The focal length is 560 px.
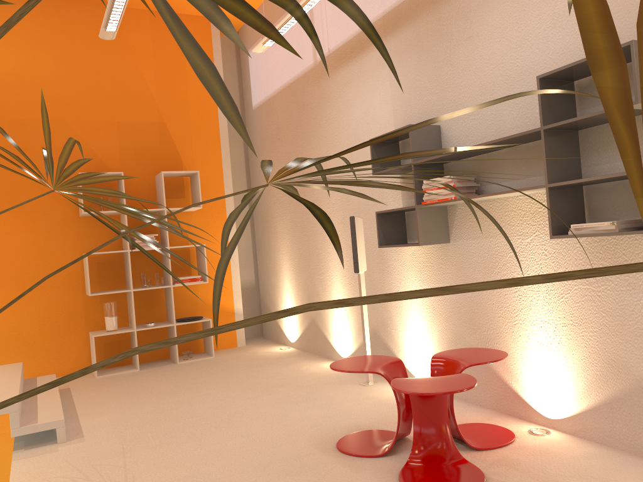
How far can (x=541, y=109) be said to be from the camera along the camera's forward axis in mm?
2675

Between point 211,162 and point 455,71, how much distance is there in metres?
3.57

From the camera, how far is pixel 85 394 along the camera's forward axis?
478 centimetres

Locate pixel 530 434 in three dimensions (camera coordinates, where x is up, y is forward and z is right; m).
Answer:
(-1.05, 3.01, 1.13)

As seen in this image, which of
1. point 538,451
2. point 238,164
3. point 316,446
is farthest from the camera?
point 238,164

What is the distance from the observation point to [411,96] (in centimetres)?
396

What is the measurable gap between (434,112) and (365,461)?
7.41 ft

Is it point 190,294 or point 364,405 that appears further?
point 190,294

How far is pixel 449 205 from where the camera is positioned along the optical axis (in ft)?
12.1

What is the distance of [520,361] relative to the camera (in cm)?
324

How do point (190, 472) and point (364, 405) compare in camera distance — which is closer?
point (190, 472)

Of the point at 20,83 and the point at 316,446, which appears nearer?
the point at 316,446

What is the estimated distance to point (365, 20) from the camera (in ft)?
3.07

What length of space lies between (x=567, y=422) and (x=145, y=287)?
4203 mm

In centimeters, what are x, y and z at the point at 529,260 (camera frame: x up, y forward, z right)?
(-11, 313, 117)

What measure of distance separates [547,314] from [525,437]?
26.3 inches

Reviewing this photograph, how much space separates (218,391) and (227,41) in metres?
4.57

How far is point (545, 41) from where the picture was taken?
2.92 m

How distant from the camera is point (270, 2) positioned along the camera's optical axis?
19.7 ft

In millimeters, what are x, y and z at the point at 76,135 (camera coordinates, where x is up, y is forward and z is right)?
(1088, 5762, -2531)

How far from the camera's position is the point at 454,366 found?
295 cm

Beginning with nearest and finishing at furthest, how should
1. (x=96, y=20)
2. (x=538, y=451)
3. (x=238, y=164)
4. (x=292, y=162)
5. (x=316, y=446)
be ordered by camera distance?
1. (x=292, y=162)
2. (x=538, y=451)
3. (x=316, y=446)
4. (x=96, y=20)
5. (x=238, y=164)

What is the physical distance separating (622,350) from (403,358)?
1.85 m
